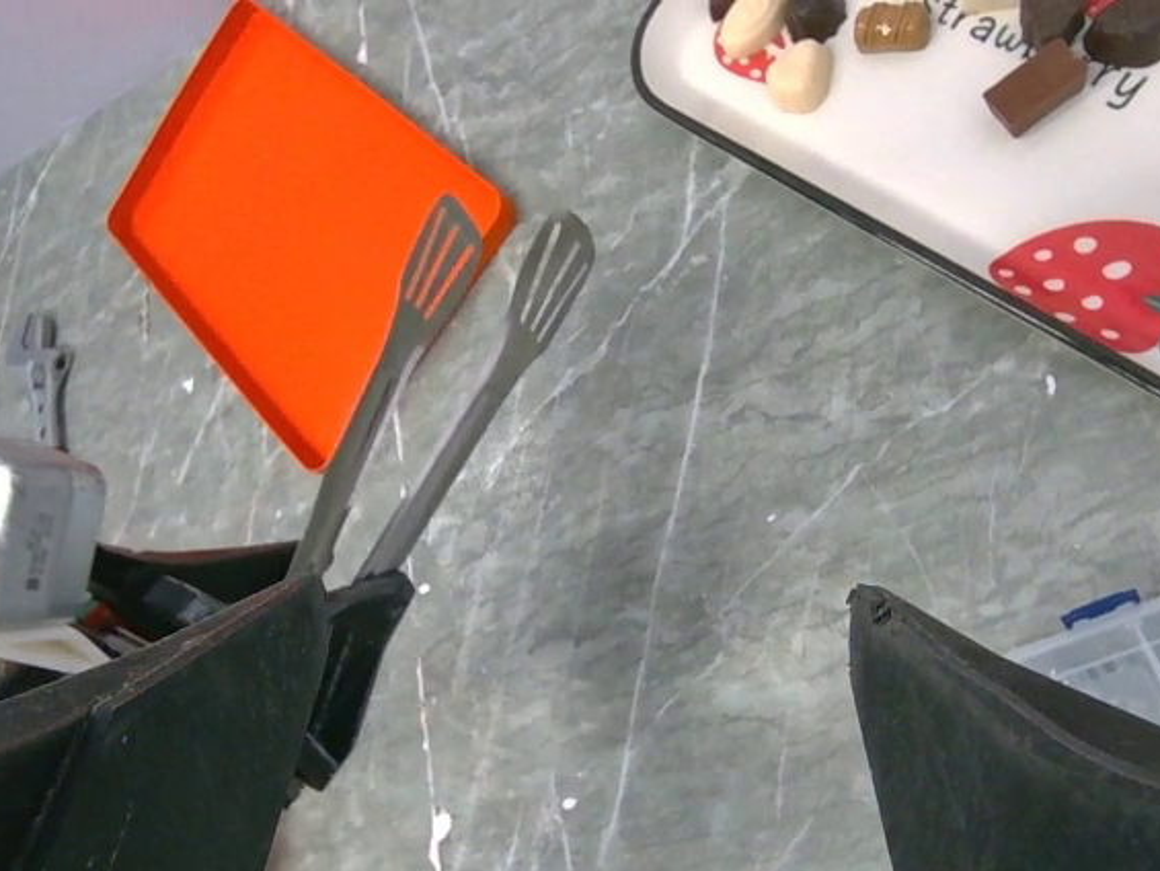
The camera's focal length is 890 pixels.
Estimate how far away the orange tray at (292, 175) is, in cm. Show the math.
Real span ≈ 20.6 cm
Edge pixels: (199, 338), (386, 102)
Span in pixels = √((386 - 199)² + (338 - 102)²) = 301 px
Depth = focal length · real span / span in pixels = 890 · 20.6 / 301 = 60.9 cm
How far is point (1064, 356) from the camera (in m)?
0.364
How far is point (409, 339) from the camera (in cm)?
37.3
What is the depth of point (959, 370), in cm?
38.3
